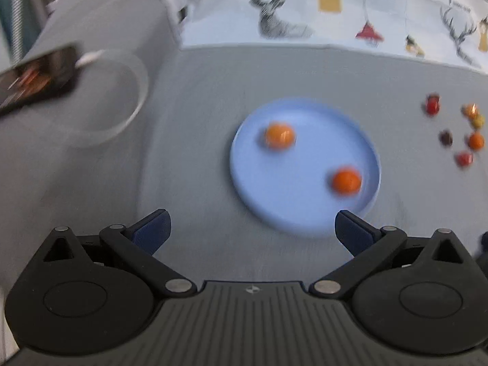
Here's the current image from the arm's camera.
> Which side edge of the frame is the phone farthest from: left or right?
Right
> Would the plastic-wrapped orange at (279, 136) fit inside a box that only just holds the blue plate at (283, 187)?
Yes
> Which way do you tap the plastic-wrapped orange at (279, 136), right or left in this view, to close the gap between it and the phone?
Left
> First claim: the phone is nearer the camera than the plastic-wrapped orange at (279, 136). Second claim: the plastic-wrapped orange at (279, 136) is nearer the camera than the phone. Which is false, the first claim or the second claim?
The second claim
> Would a sleeve tailored to the plastic-wrapped orange at (279, 136) be too loose on the blue plate at (283, 187)?
No
